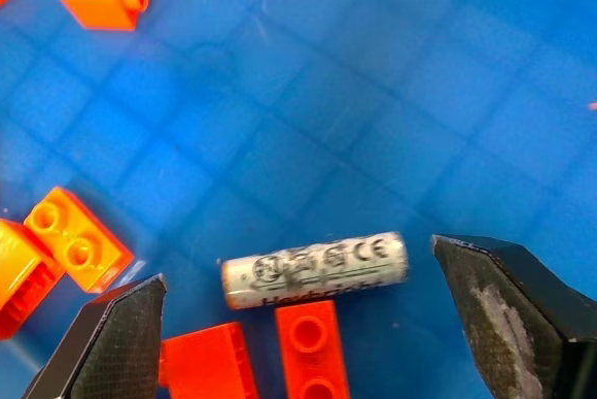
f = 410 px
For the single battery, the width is 1.5 cm.
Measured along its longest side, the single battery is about 5.1 cm.
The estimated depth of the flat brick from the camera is 11.0 cm.
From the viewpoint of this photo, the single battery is 11.0 cm away.
